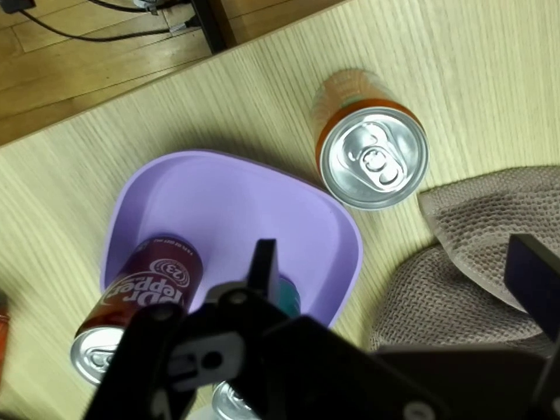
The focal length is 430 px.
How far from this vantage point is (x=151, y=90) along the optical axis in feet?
0.98

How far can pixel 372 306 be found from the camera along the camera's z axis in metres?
0.38

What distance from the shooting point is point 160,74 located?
100.6cm

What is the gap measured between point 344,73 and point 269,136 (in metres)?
0.07

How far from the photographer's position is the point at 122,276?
0.30 meters

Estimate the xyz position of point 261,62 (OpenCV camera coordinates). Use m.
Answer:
(-0.012, -0.099, 0.287)

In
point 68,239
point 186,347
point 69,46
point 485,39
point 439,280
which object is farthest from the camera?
point 69,46

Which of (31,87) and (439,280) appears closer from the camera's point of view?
(439,280)

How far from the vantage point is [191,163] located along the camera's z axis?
31.8 cm

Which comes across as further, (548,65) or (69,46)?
(69,46)

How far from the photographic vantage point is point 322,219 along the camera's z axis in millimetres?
335

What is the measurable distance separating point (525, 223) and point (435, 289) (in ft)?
0.27

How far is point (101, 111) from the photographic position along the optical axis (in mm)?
307

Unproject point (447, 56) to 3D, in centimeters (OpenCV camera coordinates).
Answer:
(11.3, -10.4, 27.9)

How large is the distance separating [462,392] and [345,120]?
0.464 feet

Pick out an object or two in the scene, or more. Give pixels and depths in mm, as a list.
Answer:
- brown cloth [554, 213]: 301 mm
- purple tray [262, 210]: 333 mm

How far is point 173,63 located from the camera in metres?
0.99

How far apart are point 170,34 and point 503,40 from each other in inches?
32.93
